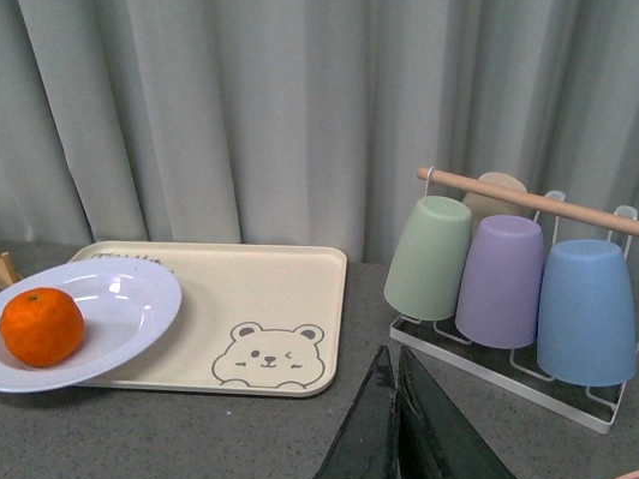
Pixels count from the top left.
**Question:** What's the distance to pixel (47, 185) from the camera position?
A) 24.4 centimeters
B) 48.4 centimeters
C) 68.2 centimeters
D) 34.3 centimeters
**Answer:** C

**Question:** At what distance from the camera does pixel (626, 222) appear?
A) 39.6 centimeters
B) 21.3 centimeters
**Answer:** A

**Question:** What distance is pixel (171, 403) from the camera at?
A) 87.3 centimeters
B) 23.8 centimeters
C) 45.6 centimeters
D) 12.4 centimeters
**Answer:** C

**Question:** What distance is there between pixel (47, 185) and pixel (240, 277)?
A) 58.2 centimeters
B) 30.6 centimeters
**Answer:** B

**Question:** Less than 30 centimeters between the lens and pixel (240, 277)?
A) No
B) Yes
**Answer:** A

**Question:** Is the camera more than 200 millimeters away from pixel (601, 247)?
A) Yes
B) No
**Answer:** A

